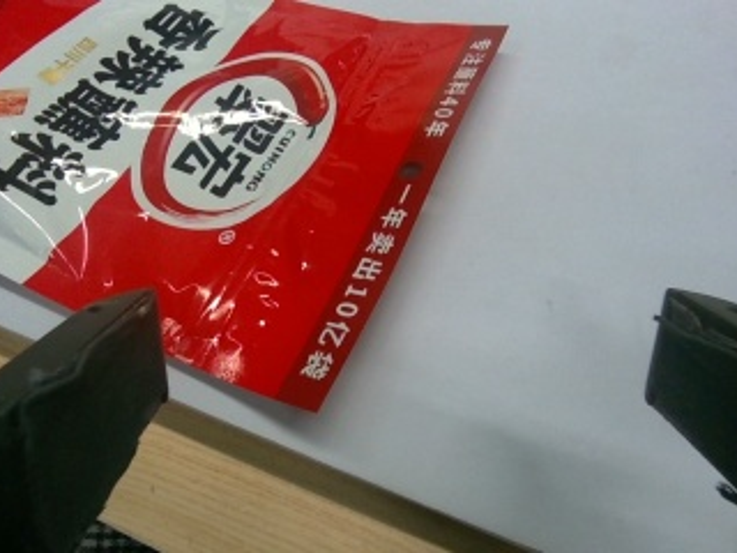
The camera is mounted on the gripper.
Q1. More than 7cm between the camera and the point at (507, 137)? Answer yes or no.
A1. Yes

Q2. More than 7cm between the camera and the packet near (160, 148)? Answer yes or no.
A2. Yes

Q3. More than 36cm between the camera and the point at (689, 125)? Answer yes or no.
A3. No

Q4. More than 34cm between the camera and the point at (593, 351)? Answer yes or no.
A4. No

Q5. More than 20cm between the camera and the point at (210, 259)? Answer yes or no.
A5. No

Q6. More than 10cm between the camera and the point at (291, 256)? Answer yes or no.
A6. Yes

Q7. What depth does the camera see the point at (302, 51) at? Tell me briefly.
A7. Around 20.0cm.

